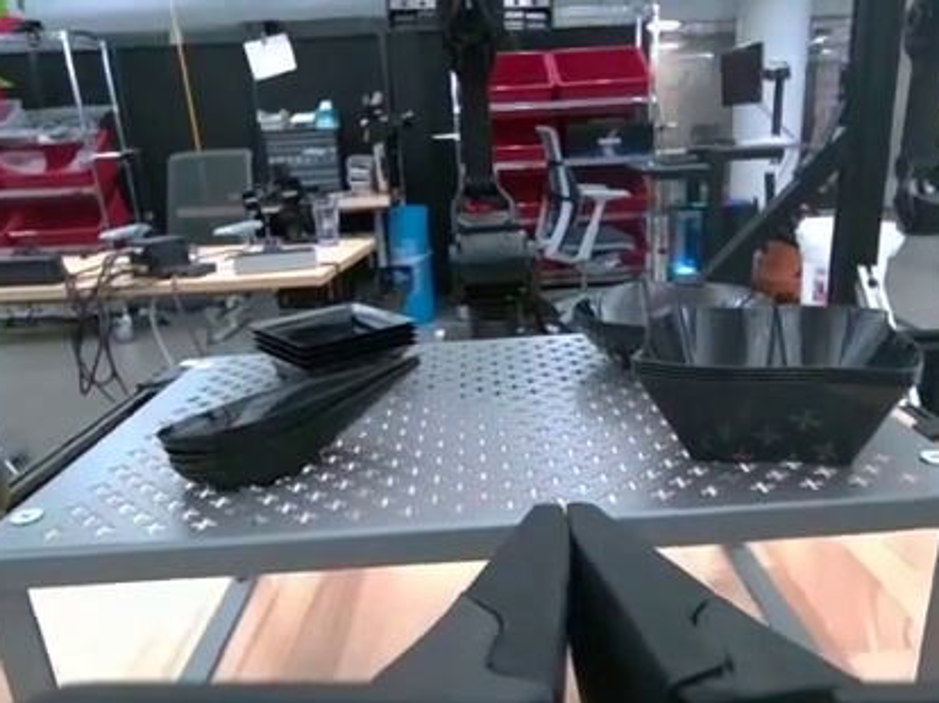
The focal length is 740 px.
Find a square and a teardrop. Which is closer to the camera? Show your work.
Square: at (334, 336), depth ≈ 34.8 cm
Teardrop: at (282, 420), depth ≈ 25.0 cm
Depths: 25.0 < 34.8
Answer: teardrop
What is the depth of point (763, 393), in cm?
23.0
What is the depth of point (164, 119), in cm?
464.0
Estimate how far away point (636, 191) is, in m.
4.323
